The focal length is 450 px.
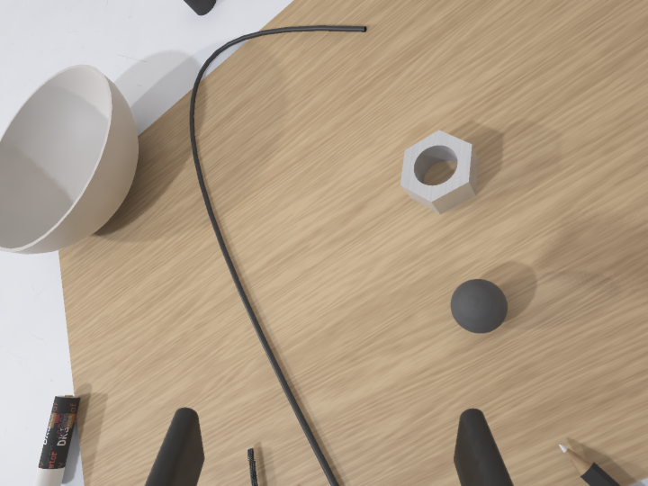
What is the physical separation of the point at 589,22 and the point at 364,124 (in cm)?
14.2

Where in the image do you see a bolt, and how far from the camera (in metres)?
[252, 466], 0.268 metres

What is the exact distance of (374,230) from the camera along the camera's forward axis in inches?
11.09

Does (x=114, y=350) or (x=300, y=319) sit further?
(x=114, y=350)

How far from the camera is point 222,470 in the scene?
28.3cm

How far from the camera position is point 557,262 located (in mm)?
227

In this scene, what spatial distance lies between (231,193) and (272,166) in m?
0.040

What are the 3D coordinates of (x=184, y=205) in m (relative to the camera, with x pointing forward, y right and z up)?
(0.373, -0.117, 0.031)

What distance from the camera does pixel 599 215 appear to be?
0.736ft

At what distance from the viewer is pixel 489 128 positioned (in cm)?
26.6

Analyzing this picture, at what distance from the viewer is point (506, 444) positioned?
8.45 inches

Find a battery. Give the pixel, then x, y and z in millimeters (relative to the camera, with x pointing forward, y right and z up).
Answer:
(57, 441), at (341, -203, -151)

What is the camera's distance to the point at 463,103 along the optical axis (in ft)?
0.913

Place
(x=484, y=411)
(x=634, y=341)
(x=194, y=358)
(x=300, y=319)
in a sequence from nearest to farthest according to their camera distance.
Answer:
(x=634, y=341) < (x=484, y=411) < (x=300, y=319) < (x=194, y=358)

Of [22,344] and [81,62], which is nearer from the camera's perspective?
[22,344]

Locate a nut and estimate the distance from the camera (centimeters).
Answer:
(433, 156), 26.7 centimeters

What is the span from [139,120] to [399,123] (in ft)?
0.912

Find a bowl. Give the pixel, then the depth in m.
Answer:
(64, 162), 0.459 m

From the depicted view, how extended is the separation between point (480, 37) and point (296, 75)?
0.140m

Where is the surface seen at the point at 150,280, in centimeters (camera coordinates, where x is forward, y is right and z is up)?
(36.6, -14.1, -3.1)

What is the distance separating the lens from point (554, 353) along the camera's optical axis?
21.6cm

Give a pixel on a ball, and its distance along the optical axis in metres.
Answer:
(479, 306), 0.213 metres
